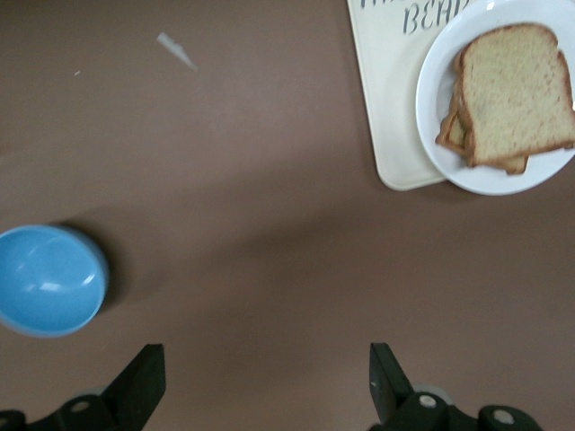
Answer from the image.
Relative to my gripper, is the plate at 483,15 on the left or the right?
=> right
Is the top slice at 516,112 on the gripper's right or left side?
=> right
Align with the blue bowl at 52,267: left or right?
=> left
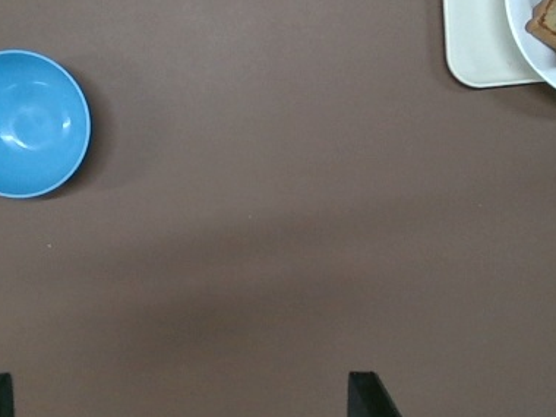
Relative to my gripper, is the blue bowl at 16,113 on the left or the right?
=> left
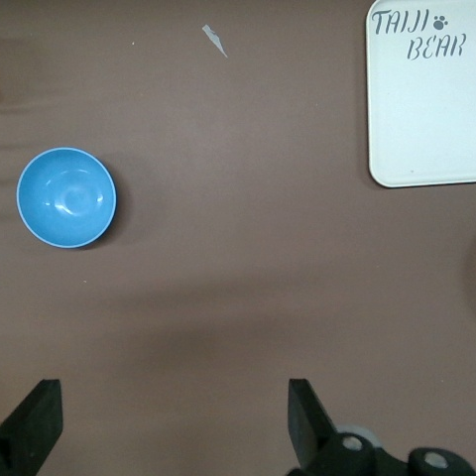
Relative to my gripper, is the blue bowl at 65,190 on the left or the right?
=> left
